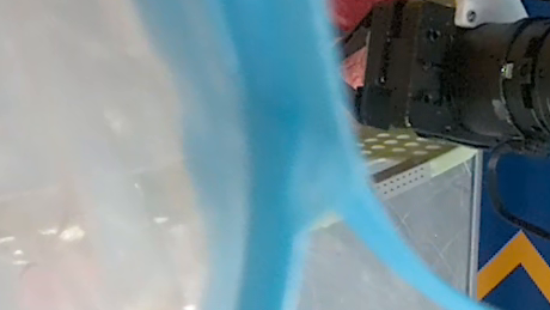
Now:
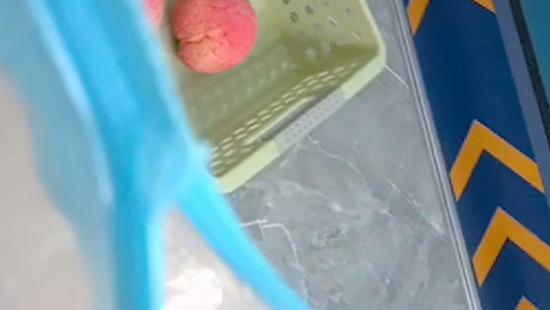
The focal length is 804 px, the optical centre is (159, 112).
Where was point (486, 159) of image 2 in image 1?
[519, 275]
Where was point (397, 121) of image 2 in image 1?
[449, 206]
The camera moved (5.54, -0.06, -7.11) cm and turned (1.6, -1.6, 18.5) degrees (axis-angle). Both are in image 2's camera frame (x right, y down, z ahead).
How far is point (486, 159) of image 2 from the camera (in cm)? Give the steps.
Match in image 1: (519, 275)
Lens distortion: small, but non-square pixels can throw off triangulation
Depth by eye: about 79.7 cm
